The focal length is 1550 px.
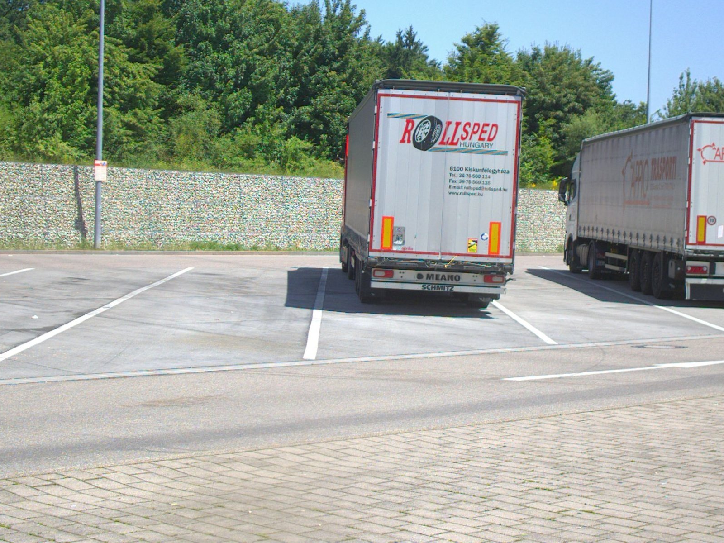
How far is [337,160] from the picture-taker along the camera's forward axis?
57.8m

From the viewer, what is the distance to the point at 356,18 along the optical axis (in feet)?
202

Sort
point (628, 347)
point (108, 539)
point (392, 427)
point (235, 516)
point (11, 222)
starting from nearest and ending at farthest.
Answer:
point (108, 539) < point (235, 516) < point (392, 427) < point (628, 347) < point (11, 222)

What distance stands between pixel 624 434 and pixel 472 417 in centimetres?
191

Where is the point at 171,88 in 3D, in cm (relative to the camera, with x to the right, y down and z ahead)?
(-657, -628, 5326)

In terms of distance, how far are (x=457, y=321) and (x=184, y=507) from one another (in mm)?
18657

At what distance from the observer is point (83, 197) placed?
4805cm

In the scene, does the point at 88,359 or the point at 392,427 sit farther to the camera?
the point at 88,359

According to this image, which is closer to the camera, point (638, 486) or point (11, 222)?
point (638, 486)

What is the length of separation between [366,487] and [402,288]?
2102cm

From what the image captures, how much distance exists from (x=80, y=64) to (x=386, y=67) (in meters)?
14.5

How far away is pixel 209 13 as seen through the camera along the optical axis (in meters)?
56.6

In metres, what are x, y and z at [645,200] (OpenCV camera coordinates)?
(6.89, -1.71, 37.70)

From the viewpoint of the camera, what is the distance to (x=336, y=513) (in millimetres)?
7772

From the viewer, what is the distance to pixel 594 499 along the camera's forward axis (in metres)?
8.37

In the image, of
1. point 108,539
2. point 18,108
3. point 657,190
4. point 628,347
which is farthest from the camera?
point 18,108

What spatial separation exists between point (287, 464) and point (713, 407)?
4.89 meters

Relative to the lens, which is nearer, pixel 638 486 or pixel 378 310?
pixel 638 486

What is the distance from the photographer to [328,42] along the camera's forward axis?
6105cm

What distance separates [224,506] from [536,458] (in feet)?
8.52

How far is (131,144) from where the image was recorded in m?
52.4

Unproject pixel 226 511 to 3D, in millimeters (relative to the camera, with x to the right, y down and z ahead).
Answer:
(-682, 1195, 7775)

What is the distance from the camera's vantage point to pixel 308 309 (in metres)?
27.0
